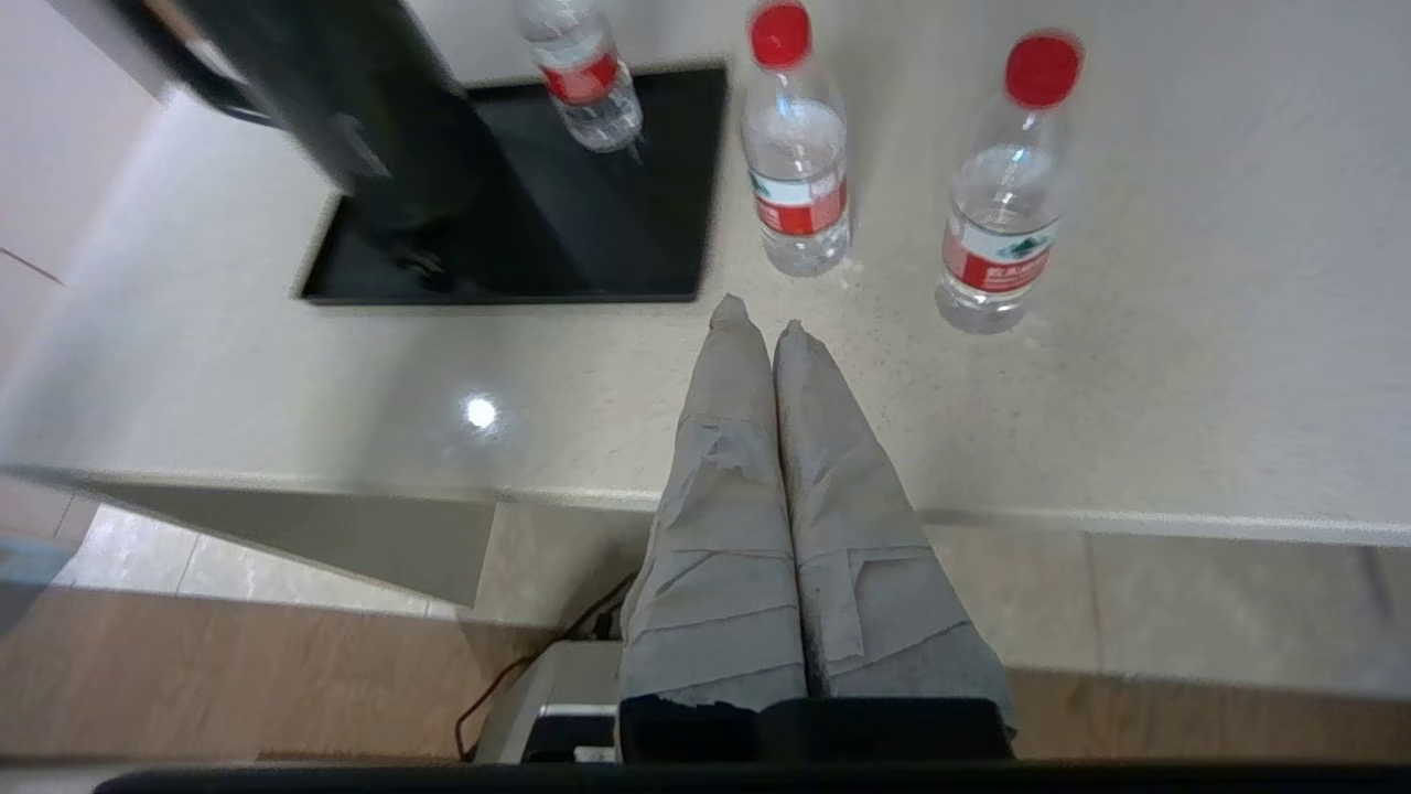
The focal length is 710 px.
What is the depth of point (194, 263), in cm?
60.2
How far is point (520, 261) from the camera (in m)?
0.59
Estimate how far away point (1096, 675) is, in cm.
109.7
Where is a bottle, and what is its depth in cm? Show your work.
Pixel: (1006, 200)
Edge pixels: (957, 171), (1059, 189)
Apparent span = sqrt((1059 - 957)**2 + (189 - 171)**2) = 104 px
True span ~ 4.9 cm
Depth = focal length * true span / apparent span = 710 * 4.9 / 104 = 33.5 cm
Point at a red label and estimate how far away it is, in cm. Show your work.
Pixel: (580, 84)
Edge pixels: (550, 89), (616, 72)
Apparent span = sqrt((616 - 550)**2 + (89 - 72)**2) = 68 px
True span ~ 5.3 cm
Depth = focal length * true span / apparent span = 710 * 5.3 / 68 = 55.3 cm
